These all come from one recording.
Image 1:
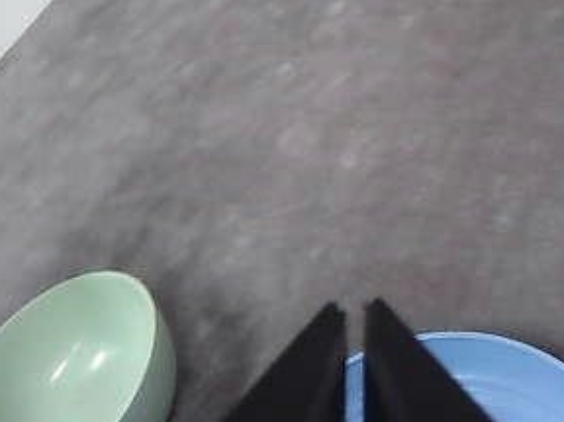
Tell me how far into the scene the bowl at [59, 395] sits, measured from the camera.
556 millimetres
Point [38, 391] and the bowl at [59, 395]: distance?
13 millimetres
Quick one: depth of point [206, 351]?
524 millimetres
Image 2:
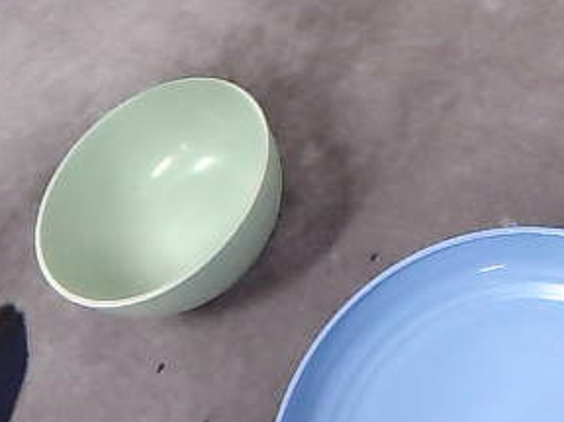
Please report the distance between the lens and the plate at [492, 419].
368 millimetres
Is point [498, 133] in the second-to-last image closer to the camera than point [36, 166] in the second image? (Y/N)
Y
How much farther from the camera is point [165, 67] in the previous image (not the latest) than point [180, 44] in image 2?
172 millimetres
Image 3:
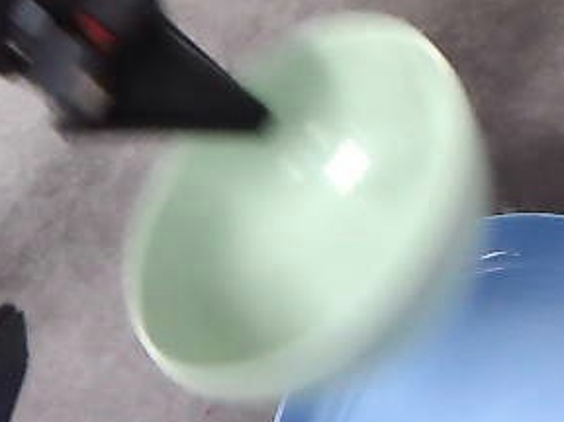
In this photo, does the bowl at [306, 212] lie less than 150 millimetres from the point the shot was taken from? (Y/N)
N
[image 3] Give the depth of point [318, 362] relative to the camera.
276 millimetres
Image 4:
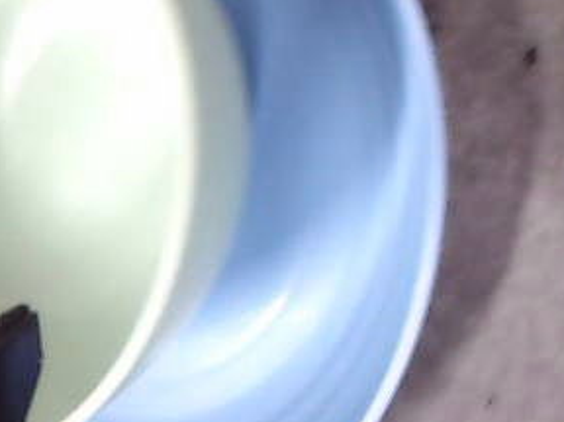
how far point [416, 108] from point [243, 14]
58 millimetres
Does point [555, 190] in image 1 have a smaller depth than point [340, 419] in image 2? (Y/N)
N
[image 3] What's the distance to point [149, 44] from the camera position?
317 millimetres
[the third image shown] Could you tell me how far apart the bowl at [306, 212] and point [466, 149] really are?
91 millimetres
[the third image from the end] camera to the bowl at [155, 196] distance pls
533 millimetres
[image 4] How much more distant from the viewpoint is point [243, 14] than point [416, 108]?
31 millimetres
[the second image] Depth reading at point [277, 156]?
450 millimetres
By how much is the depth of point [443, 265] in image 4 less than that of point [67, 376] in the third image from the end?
284 millimetres
